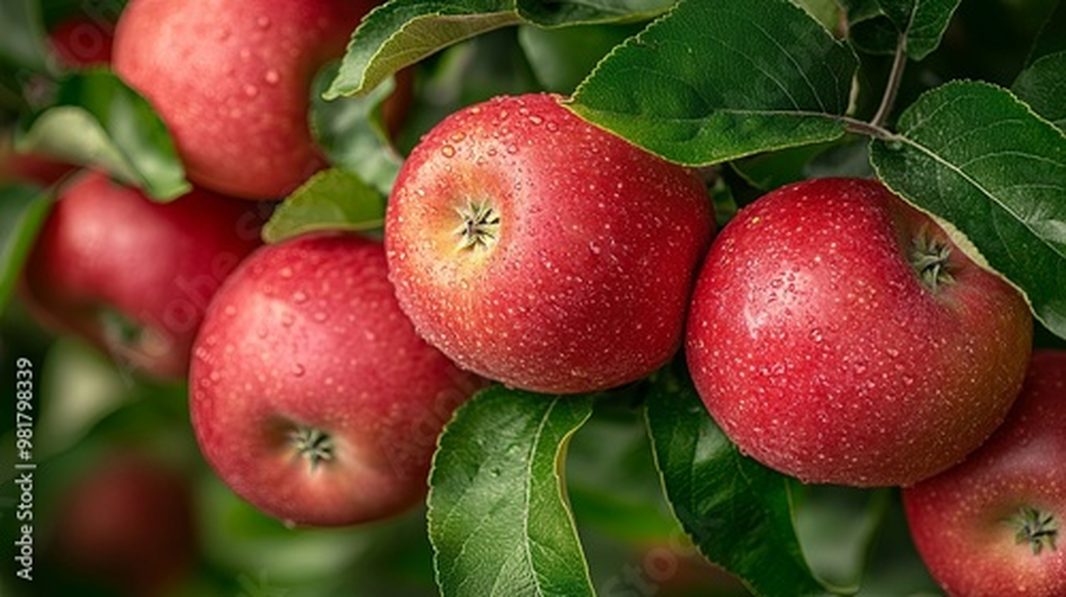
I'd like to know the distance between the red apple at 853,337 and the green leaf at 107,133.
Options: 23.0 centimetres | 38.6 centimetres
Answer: 23.0 centimetres
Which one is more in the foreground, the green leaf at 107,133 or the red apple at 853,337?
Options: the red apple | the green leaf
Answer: the red apple
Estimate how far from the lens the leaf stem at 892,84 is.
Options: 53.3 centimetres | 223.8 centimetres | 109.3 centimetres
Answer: 53.3 centimetres
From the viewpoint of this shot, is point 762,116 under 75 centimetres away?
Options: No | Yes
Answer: Yes
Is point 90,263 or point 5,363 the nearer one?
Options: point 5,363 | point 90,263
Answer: point 90,263
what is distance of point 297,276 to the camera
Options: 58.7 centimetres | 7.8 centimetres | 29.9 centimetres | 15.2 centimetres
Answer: 58.7 centimetres
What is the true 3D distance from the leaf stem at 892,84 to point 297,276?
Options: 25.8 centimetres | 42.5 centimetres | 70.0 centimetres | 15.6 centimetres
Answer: 15.6 centimetres
